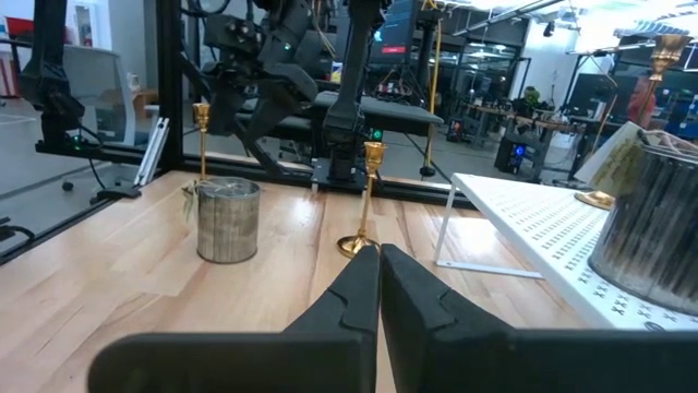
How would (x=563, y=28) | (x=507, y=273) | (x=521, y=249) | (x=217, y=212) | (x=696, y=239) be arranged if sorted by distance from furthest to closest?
(x=563, y=28) → (x=507, y=273) → (x=217, y=212) → (x=521, y=249) → (x=696, y=239)

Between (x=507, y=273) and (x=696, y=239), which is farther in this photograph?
(x=507, y=273)

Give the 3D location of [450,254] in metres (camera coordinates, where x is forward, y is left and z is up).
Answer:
(0.551, -0.162, -0.087)

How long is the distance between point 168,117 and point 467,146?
475.2cm

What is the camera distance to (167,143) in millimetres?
731

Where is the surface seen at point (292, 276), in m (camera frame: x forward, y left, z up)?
(0.439, 0.067, -0.096)

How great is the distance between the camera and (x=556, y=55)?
169.26 inches

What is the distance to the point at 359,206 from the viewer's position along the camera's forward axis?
69.6 centimetres

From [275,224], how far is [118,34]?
3690 millimetres

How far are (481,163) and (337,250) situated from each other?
4.19 metres

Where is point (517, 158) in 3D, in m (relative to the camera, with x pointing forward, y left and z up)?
(4.306, -2.077, 0.486)

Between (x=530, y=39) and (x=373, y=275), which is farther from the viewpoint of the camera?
(x=530, y=39)

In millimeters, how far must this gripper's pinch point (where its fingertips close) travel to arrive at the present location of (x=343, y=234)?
466

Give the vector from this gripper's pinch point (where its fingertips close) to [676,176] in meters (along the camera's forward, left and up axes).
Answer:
(0.101, -0.187, 0.032)

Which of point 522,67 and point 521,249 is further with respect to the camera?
point 522,67

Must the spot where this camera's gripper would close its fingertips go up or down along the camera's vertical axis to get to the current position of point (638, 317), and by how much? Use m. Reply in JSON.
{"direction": "down", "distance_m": 0.050}

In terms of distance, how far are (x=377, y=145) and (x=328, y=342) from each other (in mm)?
446

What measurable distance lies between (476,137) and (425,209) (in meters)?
4.38

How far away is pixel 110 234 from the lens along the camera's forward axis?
474mm

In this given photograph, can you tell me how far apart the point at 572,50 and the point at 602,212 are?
4867 mm

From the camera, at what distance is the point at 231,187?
444mm

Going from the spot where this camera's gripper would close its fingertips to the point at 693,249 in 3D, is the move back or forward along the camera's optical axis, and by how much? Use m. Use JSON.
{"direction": "forward", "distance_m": 0.096}

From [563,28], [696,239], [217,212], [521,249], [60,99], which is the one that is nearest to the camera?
[696,239]

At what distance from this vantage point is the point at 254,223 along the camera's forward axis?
0.46 metres

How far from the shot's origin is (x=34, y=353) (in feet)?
0.94

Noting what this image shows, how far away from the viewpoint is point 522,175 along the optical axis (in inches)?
165.11

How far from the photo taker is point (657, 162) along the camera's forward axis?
22.1cm
